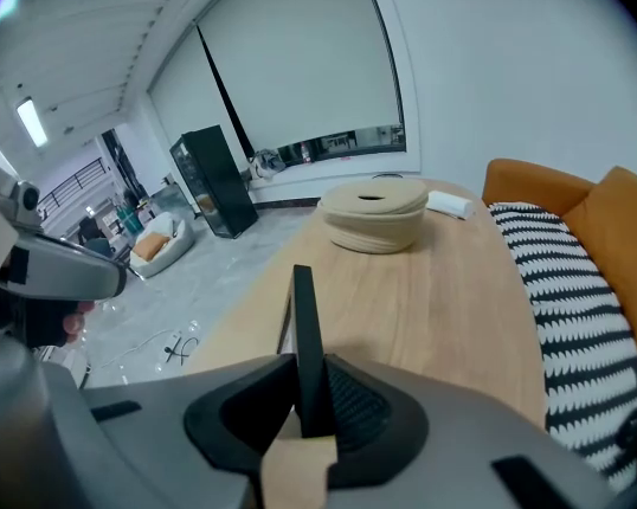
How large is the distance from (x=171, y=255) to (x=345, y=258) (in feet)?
7.01

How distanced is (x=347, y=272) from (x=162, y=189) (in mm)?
3599

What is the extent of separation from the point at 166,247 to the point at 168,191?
1.62 meters

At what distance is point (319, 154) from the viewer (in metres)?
1.74

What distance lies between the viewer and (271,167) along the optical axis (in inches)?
67.30

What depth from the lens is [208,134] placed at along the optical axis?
1254mm

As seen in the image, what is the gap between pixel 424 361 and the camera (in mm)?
170

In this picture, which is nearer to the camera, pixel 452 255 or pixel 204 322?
pixel 452 255

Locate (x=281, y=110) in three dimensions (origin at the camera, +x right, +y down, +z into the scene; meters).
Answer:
(-0.335, -1.378, 1.448)

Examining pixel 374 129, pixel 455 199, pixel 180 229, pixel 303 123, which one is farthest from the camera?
pixel 180 229

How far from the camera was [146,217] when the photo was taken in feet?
9.60

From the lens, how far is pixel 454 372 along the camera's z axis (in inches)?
5.86

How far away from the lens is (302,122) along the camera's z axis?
1446 mm

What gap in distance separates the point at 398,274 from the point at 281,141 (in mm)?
1912

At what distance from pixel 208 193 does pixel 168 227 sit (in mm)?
956

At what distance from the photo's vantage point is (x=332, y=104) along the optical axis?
4.047 feet

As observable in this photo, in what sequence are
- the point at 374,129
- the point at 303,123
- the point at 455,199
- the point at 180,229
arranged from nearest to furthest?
the point at 455,199, the point at 374,129, the point at 303,123, the point at 180,229

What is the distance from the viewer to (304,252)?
397 mm

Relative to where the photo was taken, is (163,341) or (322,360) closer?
(322,360)

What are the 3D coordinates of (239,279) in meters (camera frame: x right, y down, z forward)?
(-0.532, 0.168, 1.130)

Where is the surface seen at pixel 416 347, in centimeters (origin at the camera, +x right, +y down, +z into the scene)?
(12.0, 11.0, 18.6)

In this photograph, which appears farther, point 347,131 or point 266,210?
point 266,210

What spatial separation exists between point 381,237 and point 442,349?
20.0 cm
